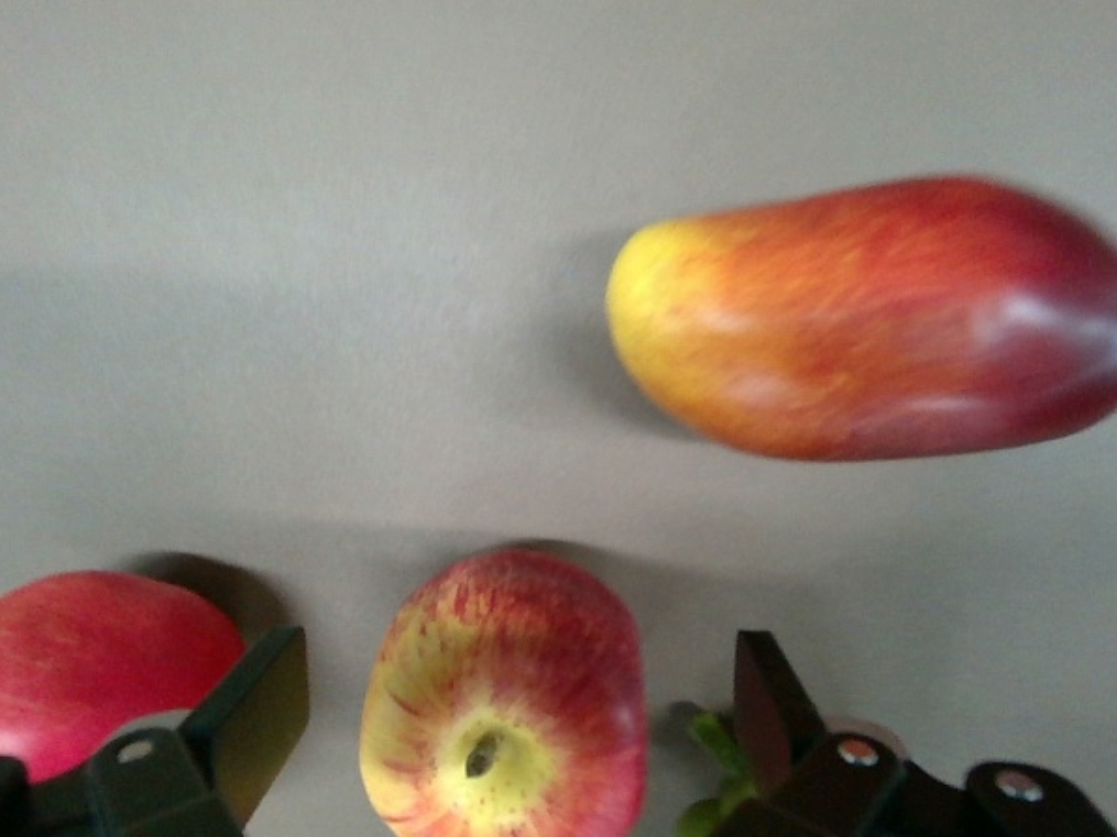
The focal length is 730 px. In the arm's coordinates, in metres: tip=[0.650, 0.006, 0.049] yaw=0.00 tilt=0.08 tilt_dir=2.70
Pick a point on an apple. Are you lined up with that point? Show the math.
Apple: pixel (505, 719)
Going straight down, the gripper lands at: (520, 670)
Gap right in the picture ≈ -0.002 m
Gap up in the picture ≈ -0.007 m
Picture right, in the arm's axes = (cos(yaw), sin(yaw)) = (cos(0.00), sin(0.00)) = (1.000, 0.000)
Picture up, in the arm's axes = (-sin(yaw), cos(yaw)) = (0.000, 1.000)
Move = gap right × picture right + gap up × picture up = -0.002 × (1.000, 0.000) + (-0.007) × (0.000, 1.000) = (-0.002, -0.007) m
Target = tip + move = (0.650, 0.006) + (-0.002, -0.007) = (0.648, -0.001) m
Distance to move = √((-0.002)² + (-0.007)²) = 0.007 m
Lined up (within 0.02 m)? 0.007 < 0.02, so yes
